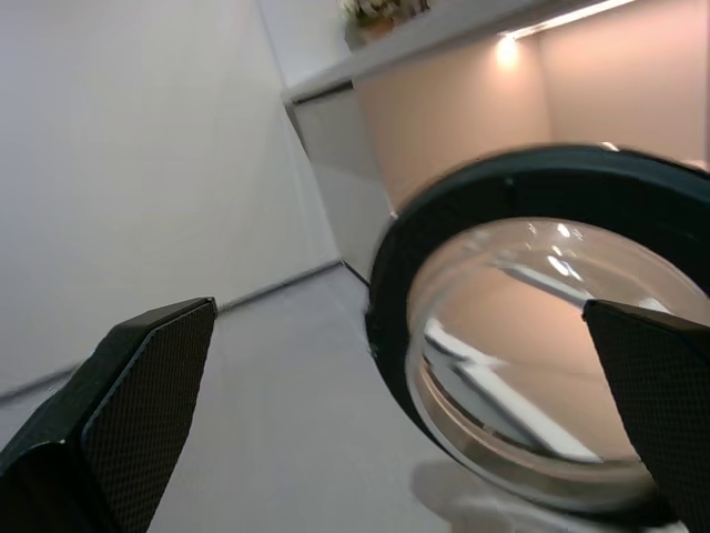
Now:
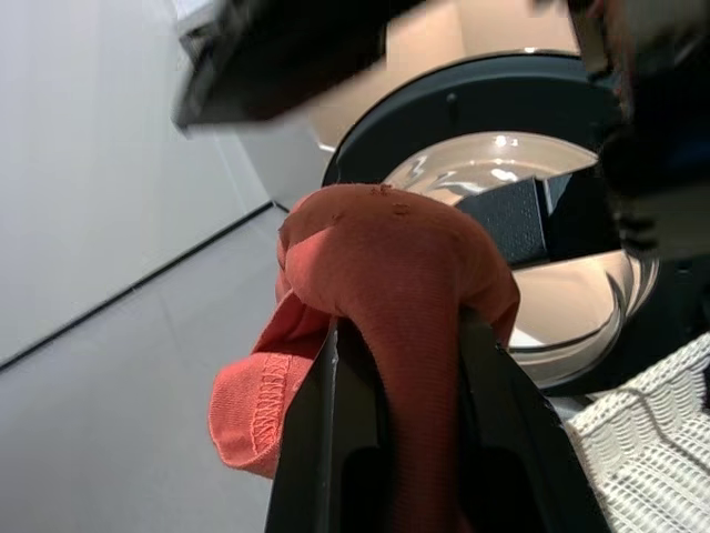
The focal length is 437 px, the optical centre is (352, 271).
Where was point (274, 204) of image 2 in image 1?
[343, 264]
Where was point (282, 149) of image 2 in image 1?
[358, 211]
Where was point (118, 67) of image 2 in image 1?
[226, 123]
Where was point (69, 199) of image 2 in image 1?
[162, 231]
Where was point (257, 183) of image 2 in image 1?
[330, 240]
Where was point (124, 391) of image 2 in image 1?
hidden
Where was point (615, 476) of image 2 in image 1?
out of view
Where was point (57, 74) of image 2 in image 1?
[175, 125]
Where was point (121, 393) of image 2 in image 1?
hidden
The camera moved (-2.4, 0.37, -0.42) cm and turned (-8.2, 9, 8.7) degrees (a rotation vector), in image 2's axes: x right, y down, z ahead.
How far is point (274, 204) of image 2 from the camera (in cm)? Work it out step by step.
In image 1: (343, 264)
Lens distortion: small
With the camera's turn undone = (343, 264) rotated by (8.2, -9, -8.7) degrees = (267, 207)
Disparity in x = 267 - 274 = -7 px, too small to triangulate
Estimated depth ≈ 185.0 cm
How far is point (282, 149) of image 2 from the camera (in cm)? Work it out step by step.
In image 1: (358, 211)
Lens distortion: small
With the camera's turn undone = (358, 211) rotated by (8.2, -9, -8.7) degrees = (274, 150)
Disparity in x = 274 - 282 = -8 px, too small to triangulate
Estimated depth ≈ 131.9 cm
